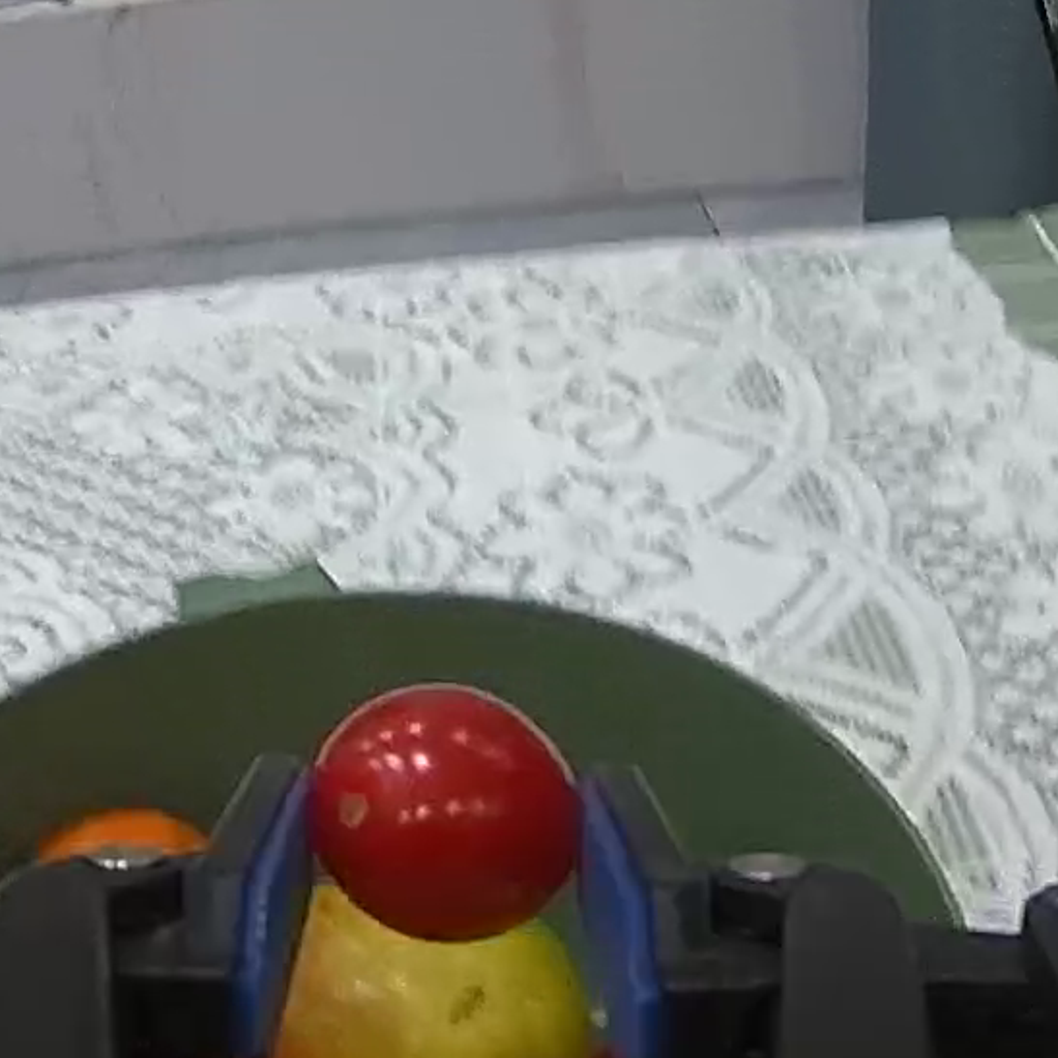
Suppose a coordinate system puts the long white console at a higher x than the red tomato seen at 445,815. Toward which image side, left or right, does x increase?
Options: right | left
left

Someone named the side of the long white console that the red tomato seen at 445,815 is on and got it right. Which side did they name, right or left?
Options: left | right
right

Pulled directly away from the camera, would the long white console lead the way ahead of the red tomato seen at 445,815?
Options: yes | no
yes

